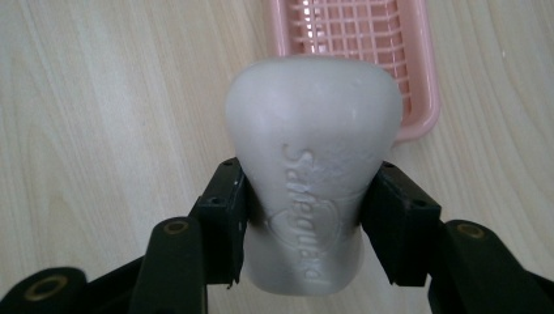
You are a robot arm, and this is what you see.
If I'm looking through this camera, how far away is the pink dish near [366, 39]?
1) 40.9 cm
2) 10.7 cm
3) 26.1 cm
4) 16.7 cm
4)
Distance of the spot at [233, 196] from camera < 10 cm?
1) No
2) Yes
2)
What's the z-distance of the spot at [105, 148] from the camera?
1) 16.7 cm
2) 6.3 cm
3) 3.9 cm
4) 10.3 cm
1)
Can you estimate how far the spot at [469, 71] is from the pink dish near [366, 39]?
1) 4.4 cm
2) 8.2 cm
2)
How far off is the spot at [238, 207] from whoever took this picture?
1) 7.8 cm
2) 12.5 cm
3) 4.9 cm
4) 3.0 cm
1)
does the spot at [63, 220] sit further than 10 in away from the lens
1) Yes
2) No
2)
